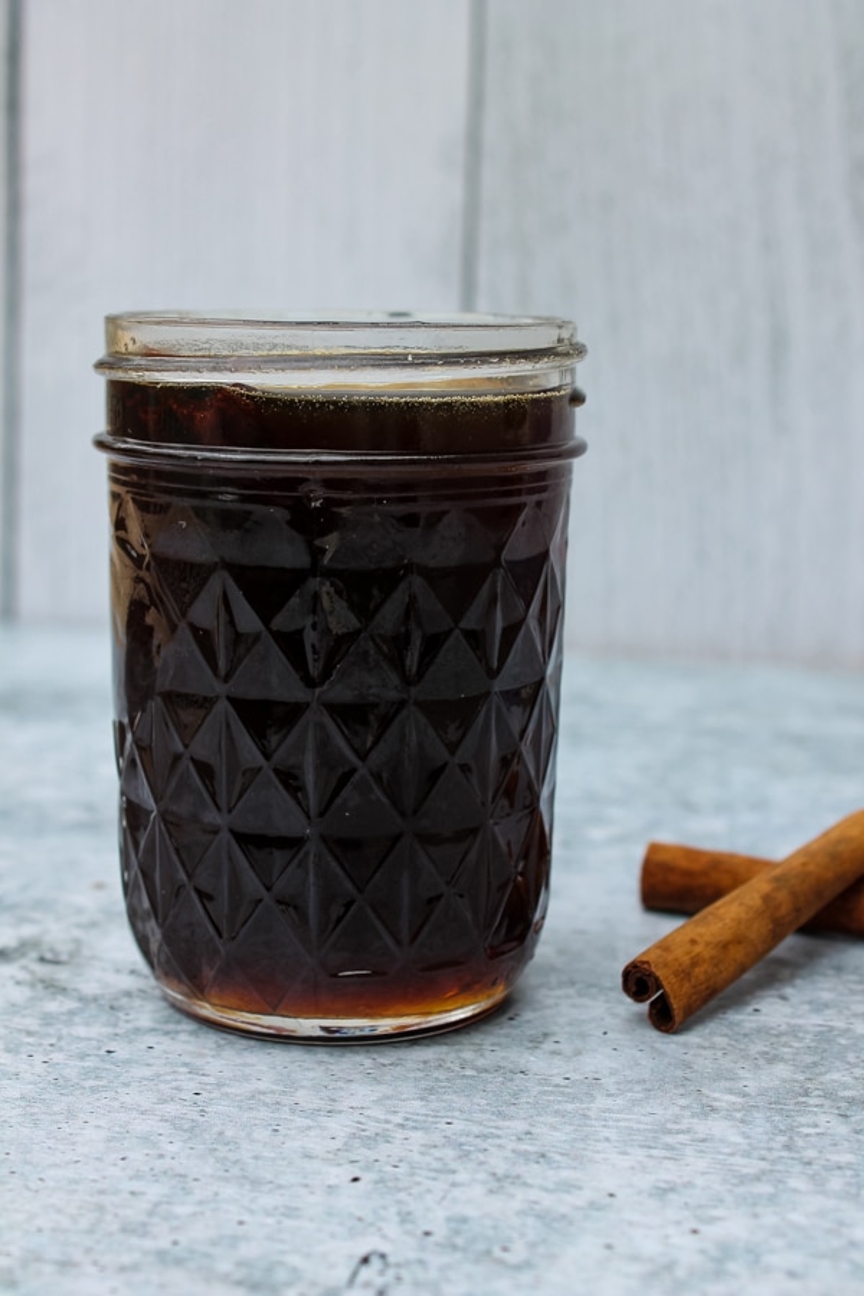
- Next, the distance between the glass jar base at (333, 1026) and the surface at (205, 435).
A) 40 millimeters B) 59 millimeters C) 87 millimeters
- C
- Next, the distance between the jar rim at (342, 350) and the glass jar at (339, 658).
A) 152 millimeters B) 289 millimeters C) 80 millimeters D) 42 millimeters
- D
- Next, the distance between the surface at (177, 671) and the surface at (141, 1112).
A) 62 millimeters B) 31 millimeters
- A
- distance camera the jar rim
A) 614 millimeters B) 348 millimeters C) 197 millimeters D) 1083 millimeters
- B
